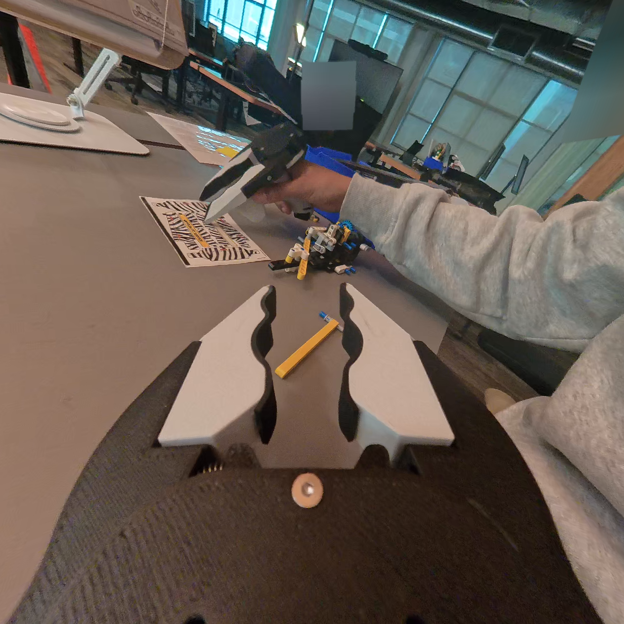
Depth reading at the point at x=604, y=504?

150 mm

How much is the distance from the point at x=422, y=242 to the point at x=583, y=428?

237 mm

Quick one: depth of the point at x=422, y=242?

340 mm

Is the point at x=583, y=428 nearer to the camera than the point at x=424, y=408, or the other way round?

The point at x=424, y=408

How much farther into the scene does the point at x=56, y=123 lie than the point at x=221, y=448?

295 mm

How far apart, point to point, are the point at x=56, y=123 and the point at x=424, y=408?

554 mm

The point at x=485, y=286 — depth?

327 mm

